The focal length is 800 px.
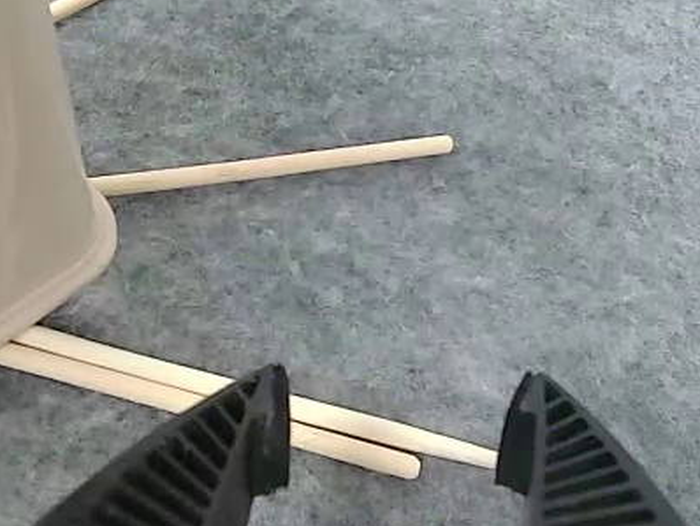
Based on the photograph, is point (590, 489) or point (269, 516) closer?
point (590, 489)

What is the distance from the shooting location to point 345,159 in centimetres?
23.0

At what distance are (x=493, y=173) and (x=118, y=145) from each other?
10.9cm

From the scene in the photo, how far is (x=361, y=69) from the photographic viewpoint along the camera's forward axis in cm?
25.2

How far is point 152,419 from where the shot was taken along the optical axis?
184 mm

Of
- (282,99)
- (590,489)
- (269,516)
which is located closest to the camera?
(590,489)

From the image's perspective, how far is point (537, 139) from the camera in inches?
9.60

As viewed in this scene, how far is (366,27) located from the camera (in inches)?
10.35

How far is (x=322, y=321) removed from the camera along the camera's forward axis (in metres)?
0.203

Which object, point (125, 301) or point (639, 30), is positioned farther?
point (639, 30)

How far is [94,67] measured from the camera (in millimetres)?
241

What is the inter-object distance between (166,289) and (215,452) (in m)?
0.097

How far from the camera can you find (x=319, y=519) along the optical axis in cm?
17.7

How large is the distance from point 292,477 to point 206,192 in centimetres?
8.2

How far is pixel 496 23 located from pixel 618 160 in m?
0.065

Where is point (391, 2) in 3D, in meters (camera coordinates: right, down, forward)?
(0.014, -0.088, 0.270)

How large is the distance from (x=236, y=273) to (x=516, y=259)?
7.6 cm

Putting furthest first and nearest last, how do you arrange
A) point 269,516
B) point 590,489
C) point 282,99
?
point 282,99 → point 269,516 → point 590,489

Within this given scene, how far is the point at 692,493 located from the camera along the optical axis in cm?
18.9

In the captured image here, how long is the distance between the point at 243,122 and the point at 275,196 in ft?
0.096

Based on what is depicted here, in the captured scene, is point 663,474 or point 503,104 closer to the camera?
point 663,474

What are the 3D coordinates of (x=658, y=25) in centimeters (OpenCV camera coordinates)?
(10.6, -8.1, 27.7)

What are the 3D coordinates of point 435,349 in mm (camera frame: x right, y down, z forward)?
(21, 22, 202)
